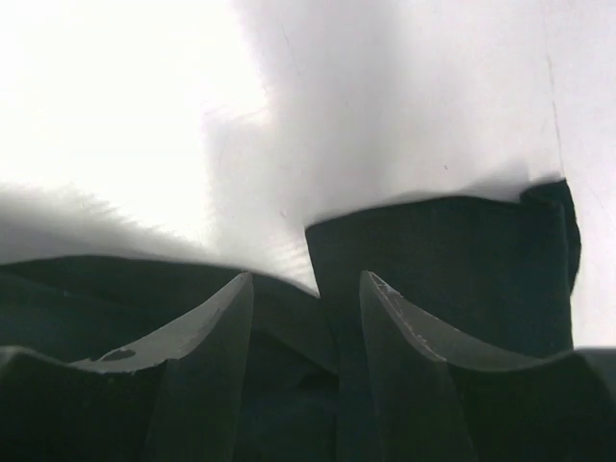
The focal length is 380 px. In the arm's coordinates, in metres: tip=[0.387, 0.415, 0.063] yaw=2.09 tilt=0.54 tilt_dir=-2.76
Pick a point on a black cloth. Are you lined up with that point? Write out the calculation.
Black cloth: pixel (486, 265)
Where the gripper would land: (299, 241)
Error right in the image ≈ 0.093 m
Error up in the image ≈ -0.011 m
Image right, in the arm's axes = (cos(yaw), sin(yaw)) = (cos(2.09), sin(2.09)) = (-0.496, 0.868)
Image up, in the arm's axes = (-sin(yaw), cos(yaw)) = (-0.868, -0.496)
Move = error right · image right + error up · image up = 0.093 · (-0.496, 0.868) + (-0.011) · (-0.868, -0.496) = (-0.037, 0.086) m
Target = tip + move = (0.387, 0.415) + (-0.037, 0.086) = (0.350, 0.501) m
Length of the move = √((-0.037)² + 0.086²) = 0.094 m
Lined up (within 0.02 m)? 0.094 ≥ 0.02, so no
